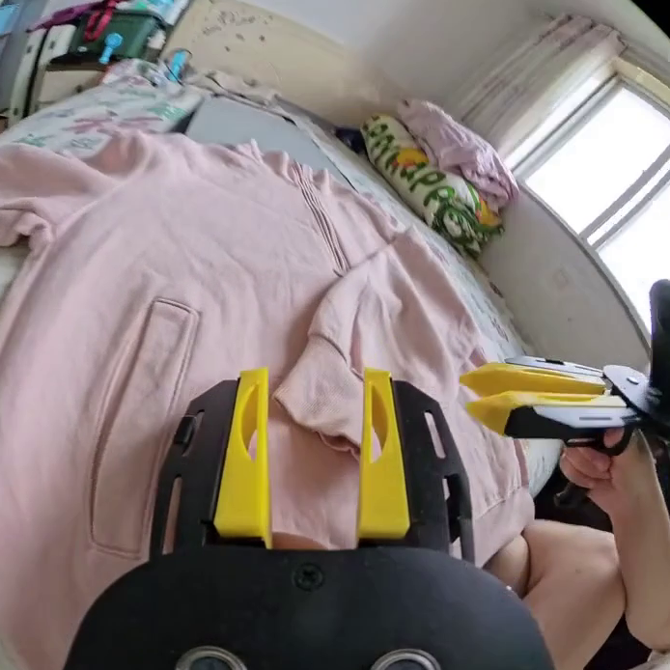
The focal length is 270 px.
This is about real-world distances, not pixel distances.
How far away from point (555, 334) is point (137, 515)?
1.744m

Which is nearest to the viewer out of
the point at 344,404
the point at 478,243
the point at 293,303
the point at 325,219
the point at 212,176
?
the point at 344,404

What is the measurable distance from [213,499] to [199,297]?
19.3 centimetres

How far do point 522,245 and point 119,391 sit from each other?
6.259 ft

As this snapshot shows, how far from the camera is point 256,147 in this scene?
0.520 meters

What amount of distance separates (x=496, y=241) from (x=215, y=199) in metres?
1.764

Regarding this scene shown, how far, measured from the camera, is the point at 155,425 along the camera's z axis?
0.138 m

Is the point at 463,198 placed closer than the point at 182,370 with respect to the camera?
No

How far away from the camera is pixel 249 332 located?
22.7 centimetres

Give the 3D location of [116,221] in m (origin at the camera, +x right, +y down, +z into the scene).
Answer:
(-0.217, -0.122, 0.207)

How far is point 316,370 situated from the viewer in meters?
0.223

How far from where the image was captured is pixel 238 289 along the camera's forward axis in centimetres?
24.9

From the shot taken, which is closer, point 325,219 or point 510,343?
point 325,219

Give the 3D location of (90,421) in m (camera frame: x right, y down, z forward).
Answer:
(-0.151, 0.049, 0.118)

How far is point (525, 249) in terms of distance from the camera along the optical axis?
139.3 cm

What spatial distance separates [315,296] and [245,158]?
0.379m

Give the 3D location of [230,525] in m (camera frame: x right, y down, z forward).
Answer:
(-0.026, 0.048, 0.054)

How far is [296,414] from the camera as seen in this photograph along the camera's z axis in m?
0.194

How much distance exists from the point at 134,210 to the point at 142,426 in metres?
0.238

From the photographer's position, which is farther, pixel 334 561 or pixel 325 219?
pixel 325 219

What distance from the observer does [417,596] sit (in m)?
0.037

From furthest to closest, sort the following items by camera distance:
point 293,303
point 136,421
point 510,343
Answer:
point 510,343 > point 293,303 > point 136,421

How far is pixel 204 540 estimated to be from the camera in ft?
0.161
